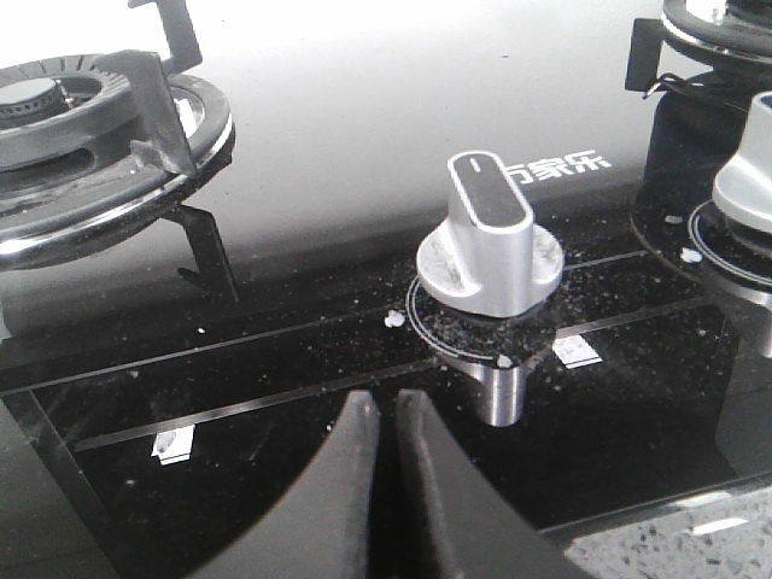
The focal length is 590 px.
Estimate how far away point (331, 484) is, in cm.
7.9
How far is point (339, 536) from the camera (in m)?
0.067
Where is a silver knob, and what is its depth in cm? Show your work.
Position in the image: (491, 264)
Opposite edges: (473, 311), (515, 185)
Size in pixels = sqrt((515 - 473)^2 + (311 - 185)^2) = 133 px
Actual size: about 3.7 cm
Distance from the camera = focal length * actual size / size in pixels = 590 * 3.7 / 133 = 16.4 cm
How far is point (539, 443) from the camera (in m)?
0.147
